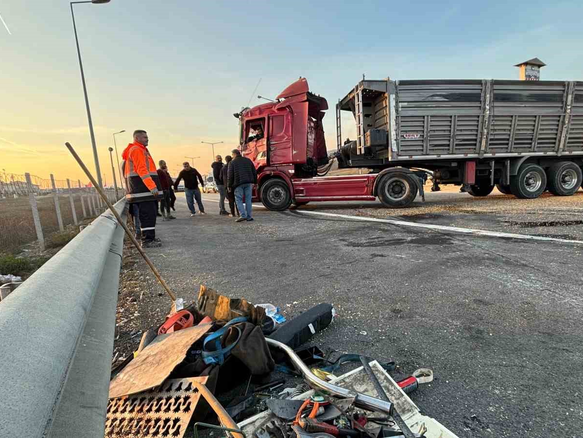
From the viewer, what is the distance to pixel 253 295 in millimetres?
2924

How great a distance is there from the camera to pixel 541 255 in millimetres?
3391

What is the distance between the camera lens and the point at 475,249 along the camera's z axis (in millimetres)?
3822

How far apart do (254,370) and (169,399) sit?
0.38 m

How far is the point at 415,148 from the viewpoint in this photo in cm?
838

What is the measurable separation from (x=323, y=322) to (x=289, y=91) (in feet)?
27.3

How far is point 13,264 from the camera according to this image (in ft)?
14.3

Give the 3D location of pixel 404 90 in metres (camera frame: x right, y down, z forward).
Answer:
(2.88, -3.25, 7.99)

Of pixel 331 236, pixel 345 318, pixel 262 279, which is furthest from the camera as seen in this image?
pixel 331 236

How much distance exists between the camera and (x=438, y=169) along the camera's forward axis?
9.12 m

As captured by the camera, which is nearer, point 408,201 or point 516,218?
point 516,218

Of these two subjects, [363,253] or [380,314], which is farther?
[363,253]

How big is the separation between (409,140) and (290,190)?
358 centimetres

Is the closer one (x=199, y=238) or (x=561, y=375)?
(x=561, y=375)

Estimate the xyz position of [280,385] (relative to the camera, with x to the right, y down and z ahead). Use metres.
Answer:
(-0.05, 0.82, 1.59)

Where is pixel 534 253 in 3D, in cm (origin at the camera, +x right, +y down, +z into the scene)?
(275, 39, 350)

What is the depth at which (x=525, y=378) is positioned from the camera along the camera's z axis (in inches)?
59.5

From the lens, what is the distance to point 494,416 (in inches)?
51.5

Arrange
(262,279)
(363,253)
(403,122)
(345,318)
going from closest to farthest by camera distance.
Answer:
(345,318) → (262,279) → (363,253) → (403,122)

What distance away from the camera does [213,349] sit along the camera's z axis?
1643mm

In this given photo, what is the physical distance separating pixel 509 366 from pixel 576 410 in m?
0.33

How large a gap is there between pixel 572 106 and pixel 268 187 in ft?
28.3

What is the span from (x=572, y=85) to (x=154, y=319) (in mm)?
10974
